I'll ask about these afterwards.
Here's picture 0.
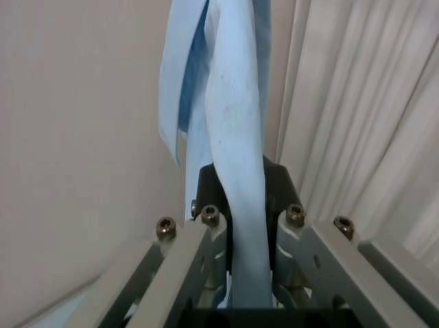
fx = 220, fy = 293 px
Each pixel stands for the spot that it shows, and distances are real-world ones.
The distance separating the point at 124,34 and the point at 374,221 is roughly 72.3 centimetres.
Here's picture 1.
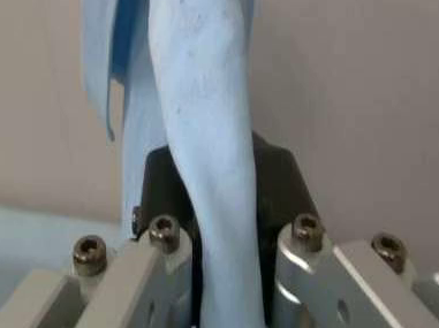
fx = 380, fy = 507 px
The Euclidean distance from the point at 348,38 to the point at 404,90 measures 10.0 centimetres.
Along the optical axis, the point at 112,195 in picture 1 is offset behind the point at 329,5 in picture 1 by 19.4 centimetres.
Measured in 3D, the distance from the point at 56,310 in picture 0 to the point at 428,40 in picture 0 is 103.1 centimetres.
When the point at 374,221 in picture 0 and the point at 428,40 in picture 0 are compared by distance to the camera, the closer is the point at 428,40 in picture 0.
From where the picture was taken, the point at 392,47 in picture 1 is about 54.0 centimetres away.
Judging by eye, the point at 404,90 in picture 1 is 55.9 centimetres from the camera.
